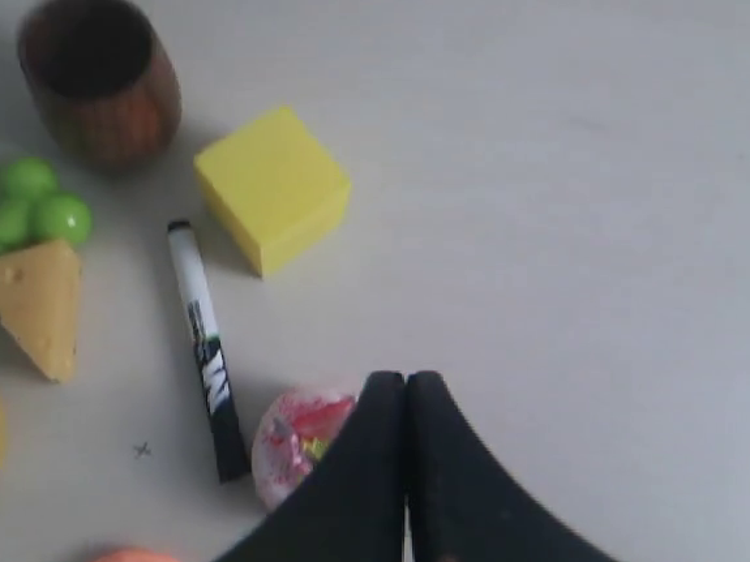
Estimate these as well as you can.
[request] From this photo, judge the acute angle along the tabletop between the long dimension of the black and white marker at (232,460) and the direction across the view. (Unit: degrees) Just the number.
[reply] 74
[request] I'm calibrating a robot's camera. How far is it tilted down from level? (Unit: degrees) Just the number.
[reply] 76
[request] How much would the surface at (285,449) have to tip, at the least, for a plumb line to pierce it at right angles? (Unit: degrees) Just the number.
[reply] 33
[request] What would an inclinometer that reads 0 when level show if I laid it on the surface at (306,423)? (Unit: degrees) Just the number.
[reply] 19
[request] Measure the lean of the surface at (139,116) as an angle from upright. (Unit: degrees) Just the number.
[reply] 6
